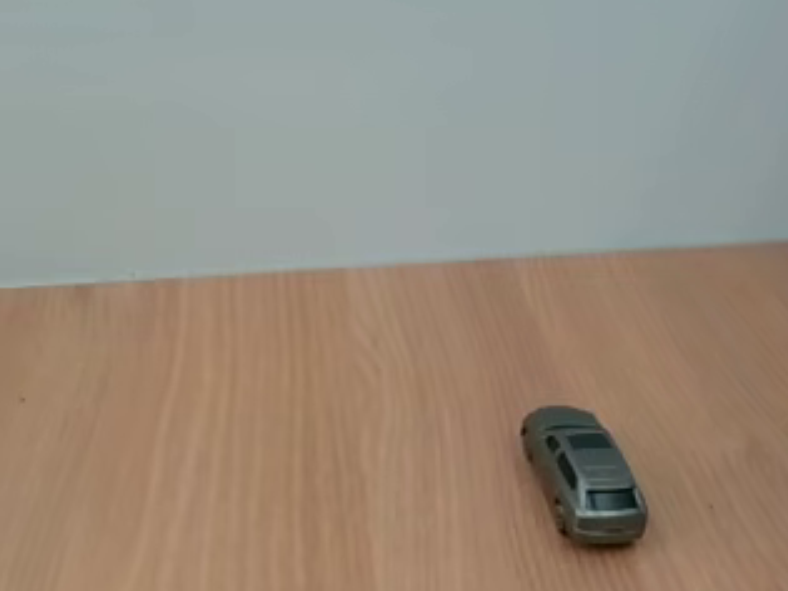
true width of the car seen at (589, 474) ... 0.028m.
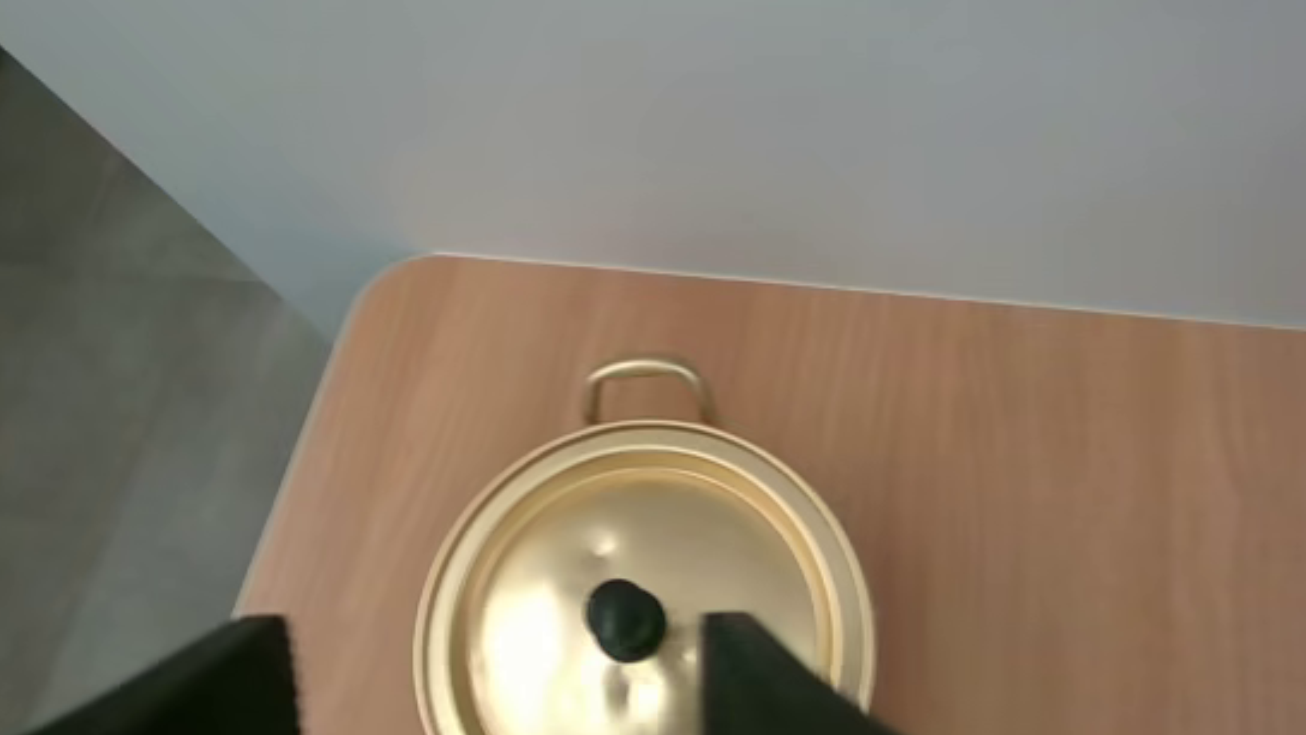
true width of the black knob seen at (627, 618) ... 0.028m.
